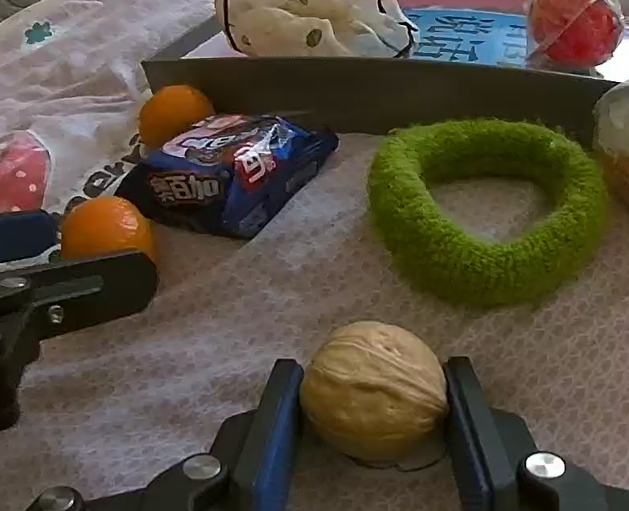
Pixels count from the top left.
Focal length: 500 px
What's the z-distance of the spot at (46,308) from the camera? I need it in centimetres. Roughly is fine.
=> Looks like 11 centimetres.
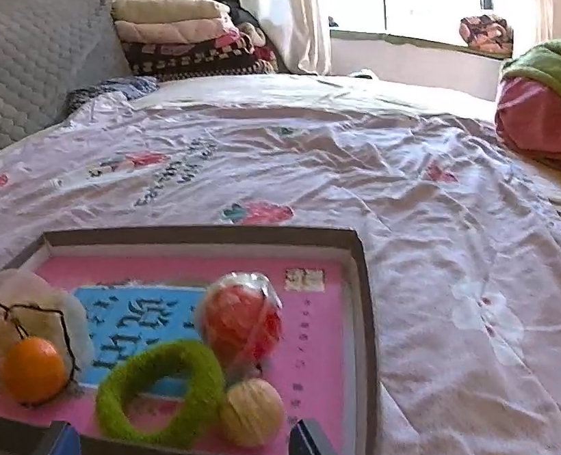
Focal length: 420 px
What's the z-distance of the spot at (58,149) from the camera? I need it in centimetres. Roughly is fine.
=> Looks like 71 centimetres.
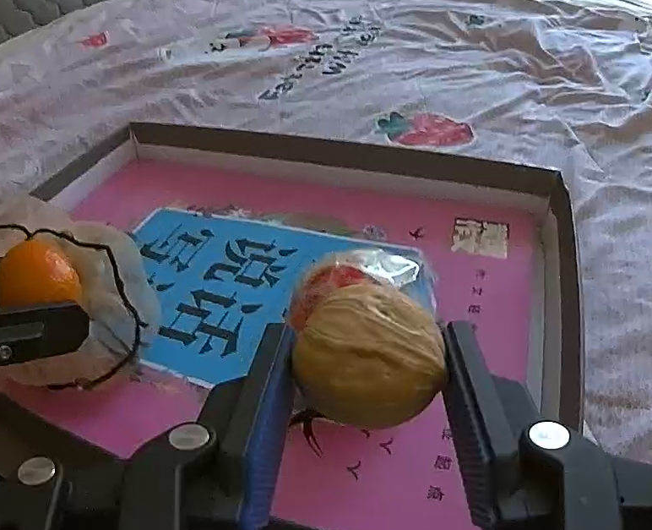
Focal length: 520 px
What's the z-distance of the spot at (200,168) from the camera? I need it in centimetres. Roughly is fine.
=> Looks like 35 centimetres.
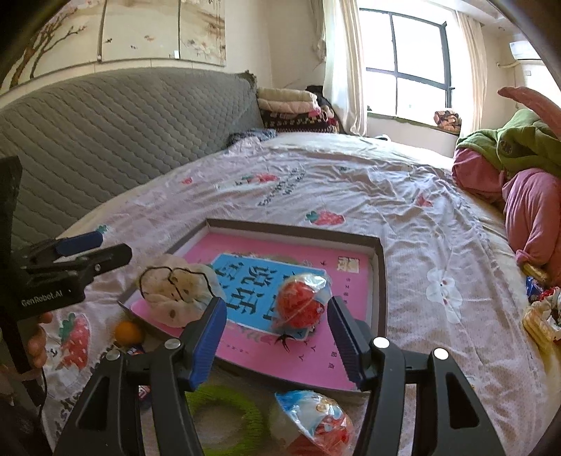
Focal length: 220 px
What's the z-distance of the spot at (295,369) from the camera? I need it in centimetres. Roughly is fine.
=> Looks like 17 centimetres.
